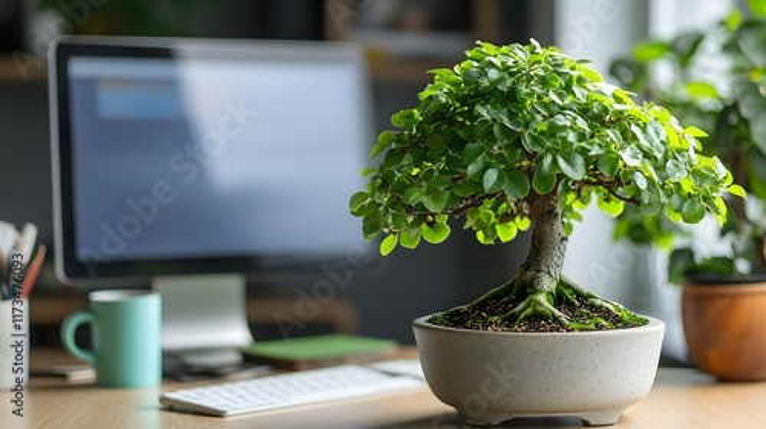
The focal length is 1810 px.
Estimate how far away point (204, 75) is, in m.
2.45
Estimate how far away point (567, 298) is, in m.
1.94
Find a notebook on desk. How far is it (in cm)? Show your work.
Location: (319, 351)
Opposite edges: (244, 354), (397, 348)
Size in pixels = √((397 − 244)² + (354 − 348)²) = 153 px
Real size ≈ 20.0 cm
Depth = focal length × real size / size in pixels = 1810 × 20.0 / 153 = 236.6 cm
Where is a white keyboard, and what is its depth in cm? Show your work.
Location: (288, 389)
Opposite edges: (160, 402), (420, 380)
Size in pixels = √((420 − 160)² + (402 − 380)²) = 261 px
Real size ≈ 30.4 cm
Depth = focal length × real size / size in pixels = 1810 × 30.4 / 261 = 210.8 cm
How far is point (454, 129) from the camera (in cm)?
186.6
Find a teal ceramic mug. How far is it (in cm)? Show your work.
Location: (120, 337)
Opposite edges: (95, 291), (147, 385)
Size in pixels = √((147 − 95)² + (385 − 291)²) = 107 px
Real size ≈ 13.1 cm
Depth = focal length × real size / size in pixels = 1810 × 13.1 / 107 = 221.6 cm
